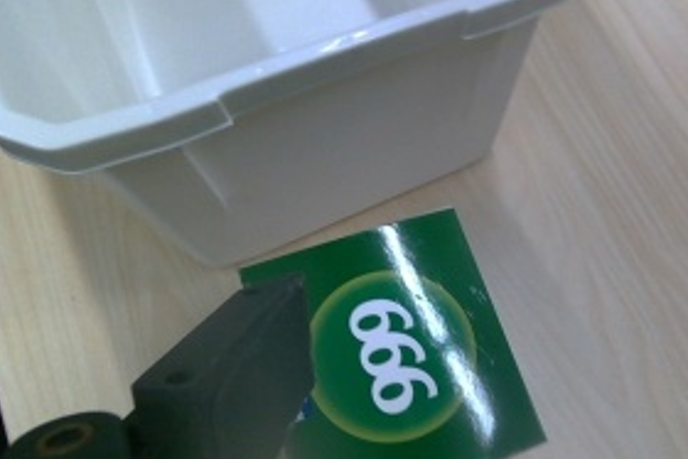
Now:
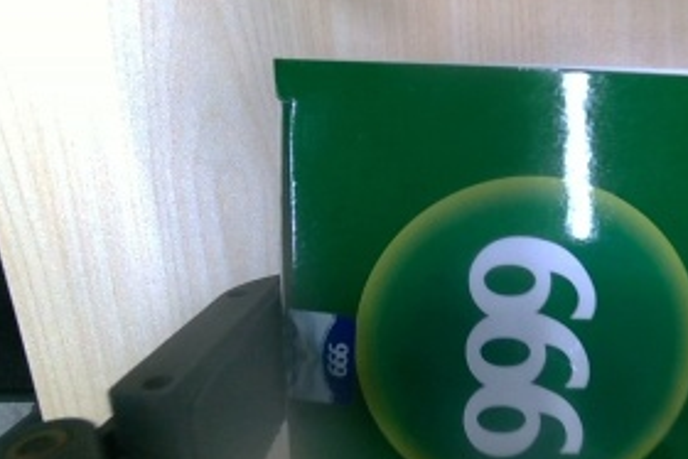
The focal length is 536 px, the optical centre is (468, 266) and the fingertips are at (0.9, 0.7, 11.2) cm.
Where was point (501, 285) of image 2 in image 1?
[366, 325]
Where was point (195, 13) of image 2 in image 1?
[166, 311]
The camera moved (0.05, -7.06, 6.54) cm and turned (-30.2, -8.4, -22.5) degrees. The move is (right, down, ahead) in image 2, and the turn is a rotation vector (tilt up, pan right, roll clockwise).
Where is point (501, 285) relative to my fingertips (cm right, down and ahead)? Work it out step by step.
Match in image 1: (366, 325)
Lens distortion: small
With the camera's turn undone = (366, 325) rotated by (30.2, 8.4, 22.5) degrees = (483, 4)
Disparity in y = 4 - 285 = -281 px
Pixels from centre = 4 - 266 = -262 px
Depth = (focal length × move down - pixels from centre × move ahead) / disparity = (536 × (-7.06) - (-262) × 6.54) / (-281) = (-3784.16 - (-1713.48)) / (-281) = -2070.68 / (-281) = 7.4 cm
Right of the camera = (x - centre x) × depth / focal length = (501 - 468) × 7.4 / 536 = 0.5 cm
Down from the camera = (y - centre y) × depth / focal length = (285 - 266) × 7.4 / 536 = 0.3 cm
Offset = (right, down, depth) - fingertips = (0.5, 0.3, 7.4) - (0.9, 0.7, 11.2) = (-0.4, -0.4, -3.8) cm
Between the fingers? maybe
